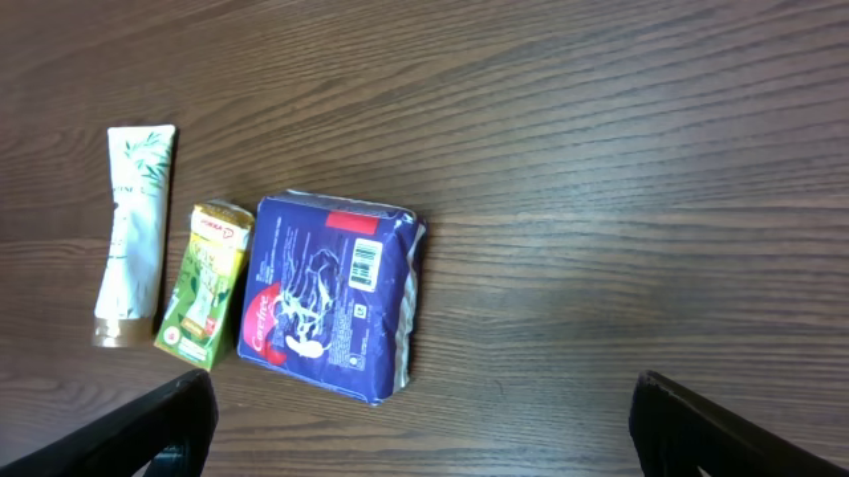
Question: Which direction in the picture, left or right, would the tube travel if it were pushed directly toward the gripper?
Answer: right

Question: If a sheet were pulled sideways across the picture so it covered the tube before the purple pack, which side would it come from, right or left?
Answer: left

